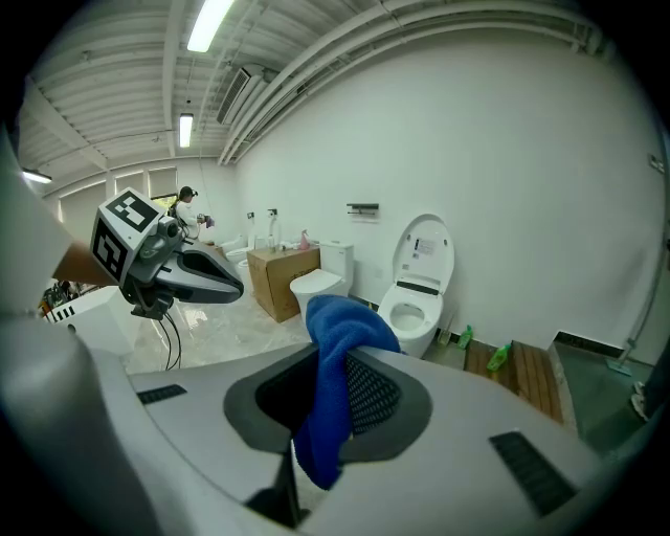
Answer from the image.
A string stretched from pixel (x=250, y=297) to pixel (x=399, y=172) would measure 2.17 metres.
Of pixel (x=399, y=172) and pixel (x=354, y=247), nearest the camera position is pixel (x=399, y=172).
Of pixel (x=216, y=141) and pixel (x=337, y=314), nearest the camera position is pixel (x=337, y=314).
